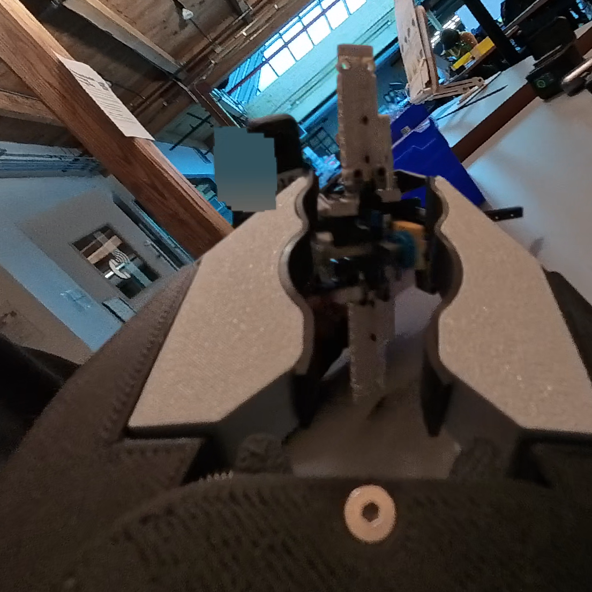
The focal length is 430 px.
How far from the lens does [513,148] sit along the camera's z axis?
1.712 ft

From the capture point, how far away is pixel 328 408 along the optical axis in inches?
14.79

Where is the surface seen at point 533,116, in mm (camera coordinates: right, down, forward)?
(366, -276, 571)

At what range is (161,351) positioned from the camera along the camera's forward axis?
0.082 m

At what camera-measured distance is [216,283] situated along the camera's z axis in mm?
94

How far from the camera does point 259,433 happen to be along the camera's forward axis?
0.075m

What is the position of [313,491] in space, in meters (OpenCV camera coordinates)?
(0.003, 0.022, 0.058)

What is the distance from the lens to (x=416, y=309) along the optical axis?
0.379m

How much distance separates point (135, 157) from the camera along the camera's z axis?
189.2 cm

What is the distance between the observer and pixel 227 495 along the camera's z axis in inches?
2.33

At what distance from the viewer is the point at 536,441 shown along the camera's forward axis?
62 mm
